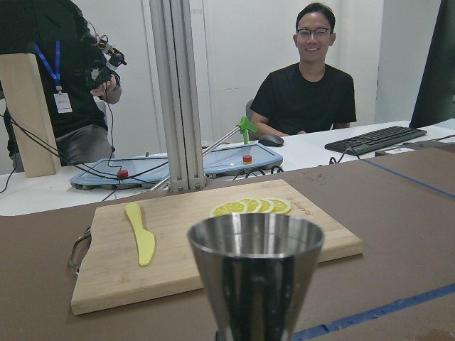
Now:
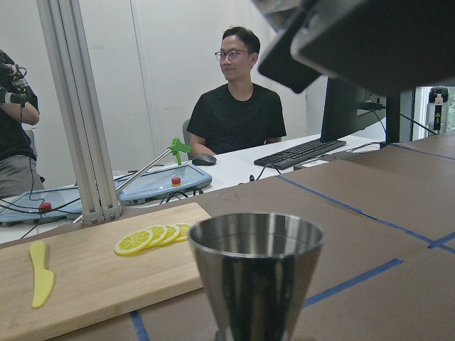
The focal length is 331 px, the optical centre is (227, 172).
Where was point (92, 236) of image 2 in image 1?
[183, 203]
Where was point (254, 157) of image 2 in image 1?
[324, 141]
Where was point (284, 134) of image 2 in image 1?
[354, 120]
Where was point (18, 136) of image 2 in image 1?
[93, 107]
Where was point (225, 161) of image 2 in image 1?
[292, 143]
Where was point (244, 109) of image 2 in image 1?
[313, 90]
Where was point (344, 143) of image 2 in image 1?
[424, 132]
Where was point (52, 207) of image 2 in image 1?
[129, 174]
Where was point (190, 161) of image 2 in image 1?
[257, 141]
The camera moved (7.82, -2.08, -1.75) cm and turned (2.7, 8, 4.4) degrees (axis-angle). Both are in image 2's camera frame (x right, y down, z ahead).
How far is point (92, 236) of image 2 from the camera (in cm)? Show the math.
Match in image 1: (183, 203)
Lens distortion: small
Without the rotation = (183, 203) rotated by (-2.7, -8, -4.4) degrees = (138, 225)
Shift in x = 138 - 92 = 46 px
Pixels from centre = 138 - 227 = -89 px
Depth = (focal length * move right - pixels from centre * move ahead) / shift = (331 * 7.82 - (-89) * (-1.75)) / 46 = (2588.42 - 155.75) / 46 = 2432.67 / 46 = 52.9 cm
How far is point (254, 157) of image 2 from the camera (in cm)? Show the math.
Match in image 1: (324, 141)
Lens distortion: small
Without the rotation = (324, 141) rotated by (-2.7, -8, -4.4) degrees = (273, 152)
Shift in x = 273 - 254 = 19 px
Pixels from centre = 273 - 227 = 46 px
Depth = (focal length * move right - pixels from centre * move ahead) / shift = (331 * 7.82 - 46 * (-1.75)) / 19 = (2588.42 - (-80.5)) / 19 = 2668.92 / 19 = 140.5 cm
